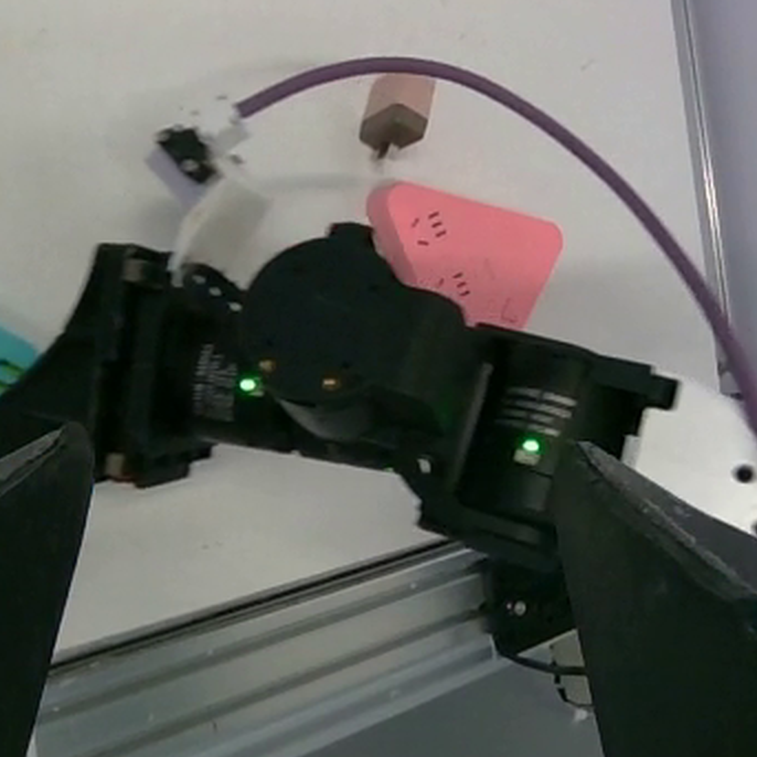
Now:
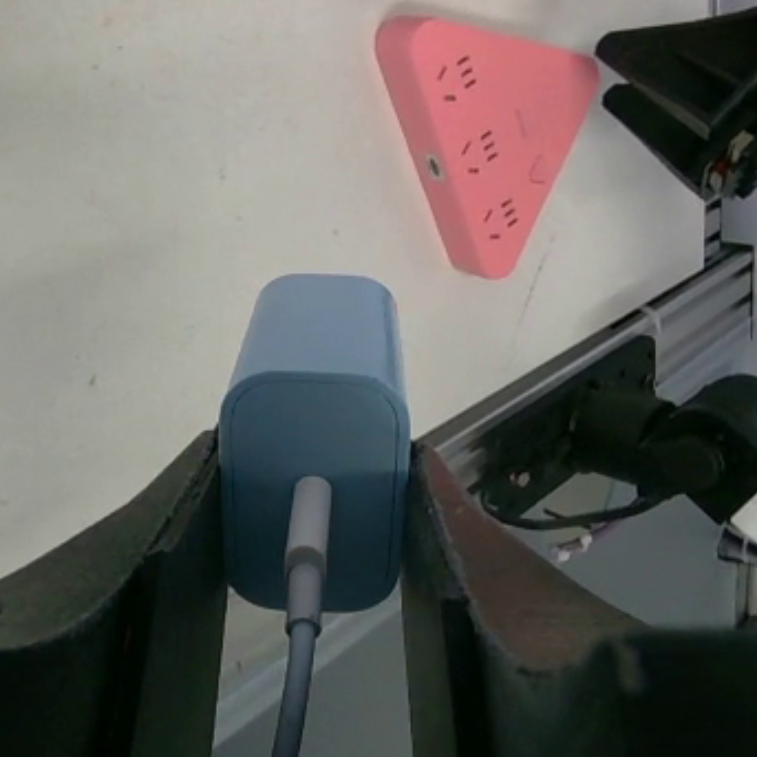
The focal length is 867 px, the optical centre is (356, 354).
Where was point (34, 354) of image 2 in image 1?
hidden
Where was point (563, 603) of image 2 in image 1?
on the gripper
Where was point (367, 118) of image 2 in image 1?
hidden
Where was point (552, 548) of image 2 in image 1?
[567, 702]
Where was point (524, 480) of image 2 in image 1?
[520, 609]
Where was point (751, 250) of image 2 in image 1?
out of view
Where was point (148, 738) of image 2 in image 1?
on the gripper
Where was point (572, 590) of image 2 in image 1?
on the gripper
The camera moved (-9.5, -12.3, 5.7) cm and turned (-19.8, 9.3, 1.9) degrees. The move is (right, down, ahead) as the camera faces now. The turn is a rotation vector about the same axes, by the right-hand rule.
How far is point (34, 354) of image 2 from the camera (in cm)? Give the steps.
In image 1: hidden, so can't triangulate
Depth ≈ 34.3 cm
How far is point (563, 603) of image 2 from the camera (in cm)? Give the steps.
In image 1: it moves with the camera, so can't triangulate
Depth ≈ 8.0 cm
